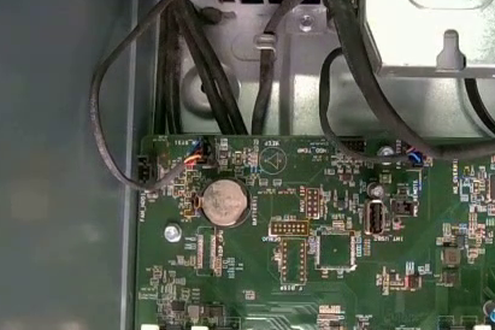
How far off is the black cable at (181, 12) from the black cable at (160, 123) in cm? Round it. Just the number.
5
